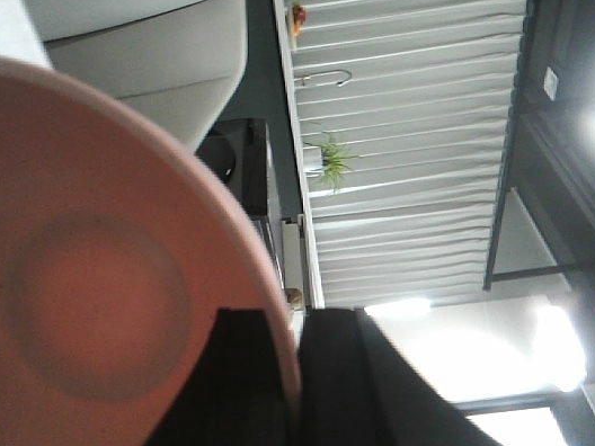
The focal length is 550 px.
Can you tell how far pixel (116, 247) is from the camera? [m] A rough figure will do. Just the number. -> 0.16
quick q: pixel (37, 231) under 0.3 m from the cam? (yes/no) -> yes
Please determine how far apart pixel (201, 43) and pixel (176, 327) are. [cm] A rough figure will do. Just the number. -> 98
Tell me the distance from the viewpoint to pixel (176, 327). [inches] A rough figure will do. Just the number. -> 6
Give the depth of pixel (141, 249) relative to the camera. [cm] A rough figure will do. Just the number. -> 16
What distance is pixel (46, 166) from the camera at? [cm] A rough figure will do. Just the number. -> 14
